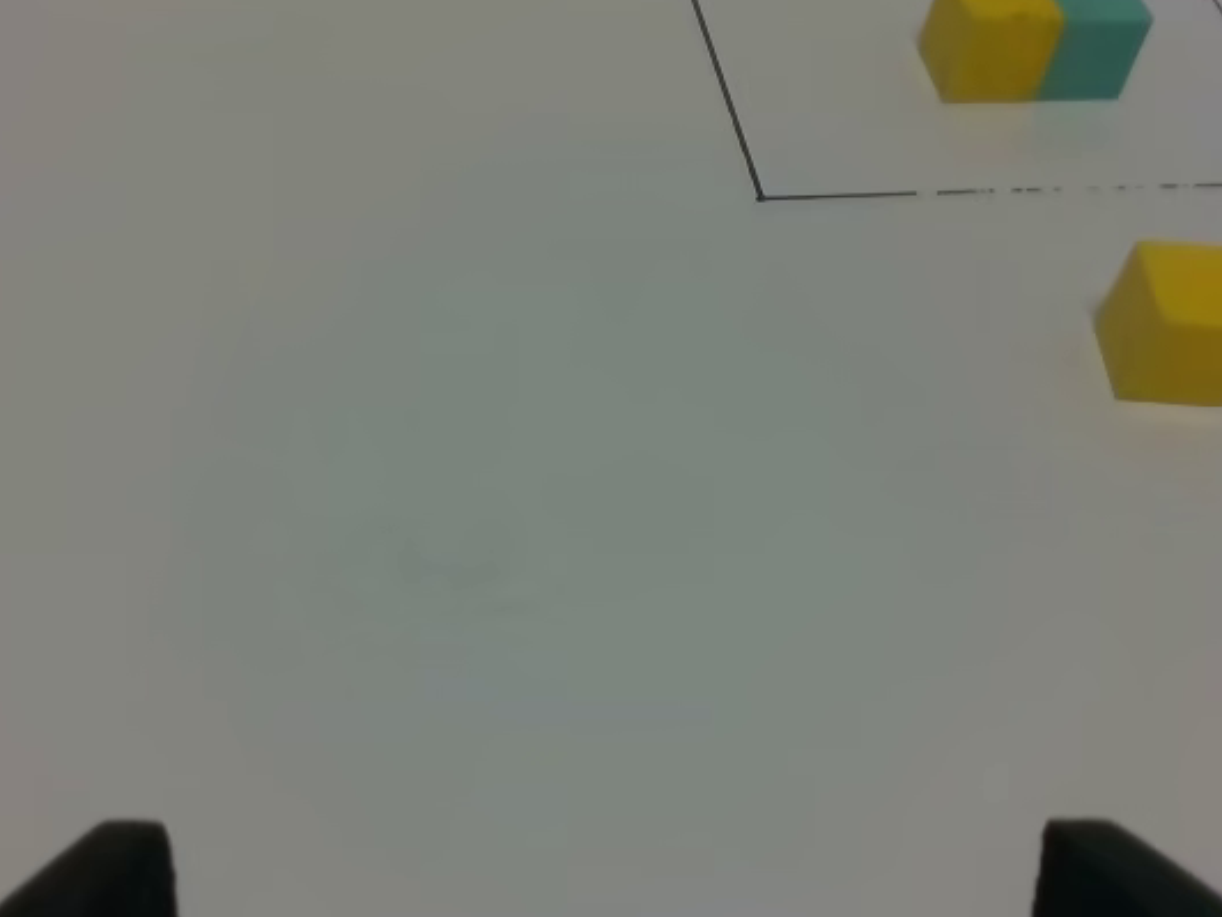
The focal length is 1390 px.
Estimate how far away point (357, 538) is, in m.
0.434
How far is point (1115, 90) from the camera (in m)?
0.596
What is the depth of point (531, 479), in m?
0.453
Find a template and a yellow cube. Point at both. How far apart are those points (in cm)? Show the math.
Template: pixel (844, 185), depth ≈ 55.5 cm
Yellow cube: pixel (1184, 322), depth ≈ 46.7 cm
Difference across the image ≈ 11.6 cm
Depth difference = 55.5 − 46.7 = 8.8 cm
Straight-line distance = √(difference across the image² + depth difference²) = √(11.6² + 8.8²) = 14.6 cm
